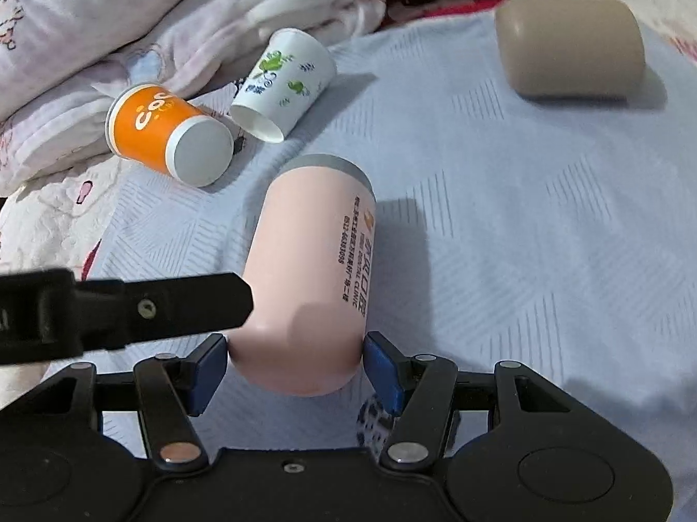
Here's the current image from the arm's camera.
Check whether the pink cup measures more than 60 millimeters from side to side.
no
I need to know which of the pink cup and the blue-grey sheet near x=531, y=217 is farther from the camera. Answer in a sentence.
As for the pink cup and the blue-grey sheet, the farther away is the blue-grey sheet.
